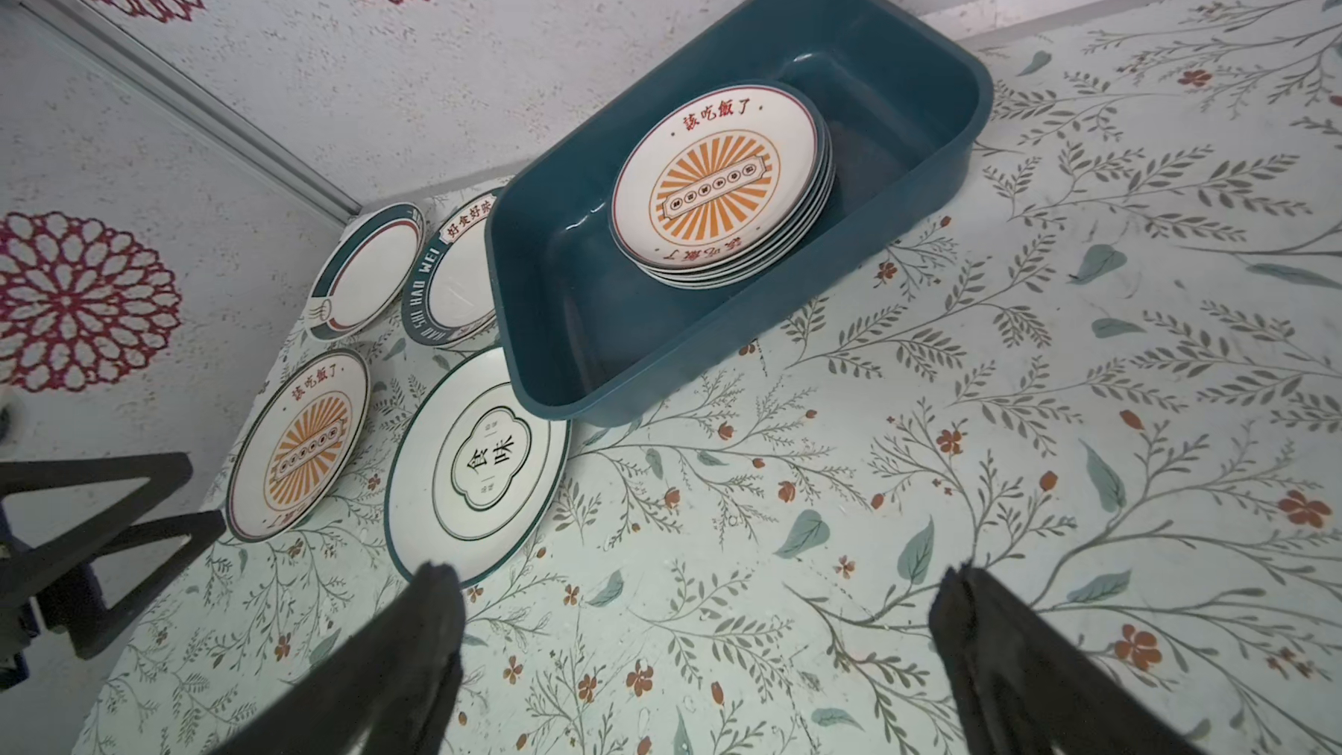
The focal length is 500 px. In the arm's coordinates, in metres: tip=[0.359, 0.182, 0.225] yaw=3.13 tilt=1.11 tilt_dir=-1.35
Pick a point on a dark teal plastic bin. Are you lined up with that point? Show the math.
Dark teal plastic bin: at (608, 337)
Where the gripper would land if it went straight down: (880, 639)
Gap right in the picture ≈ -0.174 m
Gap up in the picture ≈ 0.201 m
Picture right, in the arm's axes = (cos(yaw), sin(yaw)) = (cos(3.13), sin(3.13)) = (-1.000, 0.012)
Picture up, in the arm's axes = (-sin(yaw), cos(yaw)) = (-0.012, -1.000)
Move = gap right × picture right + gap up × picture up = -0.174 × (-1.000, 0.012) + 0.201 × (-0.012, -1.000) = (0.172, -0.203) m
Goal = tip + move = (0.359, 0.182) + (0.172, -0.203) = (0.531, -0.021) m
Length of the move = √(0.172² + (-0.203)²) = 0.266 m
Lined up (within 0.02 m)? 0.266 ≥ 0.02, so no
